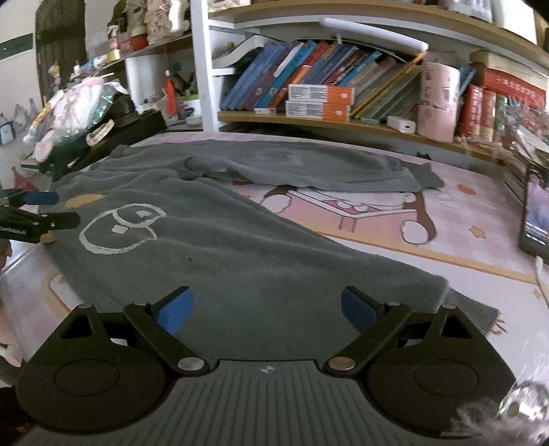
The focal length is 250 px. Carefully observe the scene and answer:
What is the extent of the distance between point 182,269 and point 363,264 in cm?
14.3

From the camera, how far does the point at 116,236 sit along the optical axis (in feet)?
0.809

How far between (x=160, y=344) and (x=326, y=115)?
56.4cm

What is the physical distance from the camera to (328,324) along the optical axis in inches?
6.11

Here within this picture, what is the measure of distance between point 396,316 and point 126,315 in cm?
9.2

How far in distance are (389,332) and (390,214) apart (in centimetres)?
23.3

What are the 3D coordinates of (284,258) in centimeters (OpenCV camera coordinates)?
(1.5, 2.4, 20.4)

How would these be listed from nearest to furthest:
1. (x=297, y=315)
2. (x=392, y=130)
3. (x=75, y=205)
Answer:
(x=297, y=315) → (x=75, y=205) → (x=392, y=130)

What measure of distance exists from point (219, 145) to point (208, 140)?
39 mm

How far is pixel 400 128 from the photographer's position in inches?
17.61

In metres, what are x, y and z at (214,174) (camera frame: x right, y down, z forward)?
(-0.067, -0.071, 0.329)

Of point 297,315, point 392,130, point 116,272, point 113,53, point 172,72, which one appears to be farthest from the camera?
point 172,72

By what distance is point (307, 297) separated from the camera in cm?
17.3

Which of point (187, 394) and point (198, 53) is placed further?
point (198, 53)

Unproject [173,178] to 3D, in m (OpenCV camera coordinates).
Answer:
(-0.120, -0.065, 0.318)

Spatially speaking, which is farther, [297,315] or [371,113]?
[371,113]

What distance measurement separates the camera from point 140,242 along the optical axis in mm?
230

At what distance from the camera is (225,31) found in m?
0.577

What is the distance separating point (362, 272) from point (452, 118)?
442 millimetres

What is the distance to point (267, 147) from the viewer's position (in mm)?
449

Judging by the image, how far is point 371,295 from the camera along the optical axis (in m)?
0.163

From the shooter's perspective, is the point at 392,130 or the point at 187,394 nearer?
the point at 187,394

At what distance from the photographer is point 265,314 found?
0.165 metres
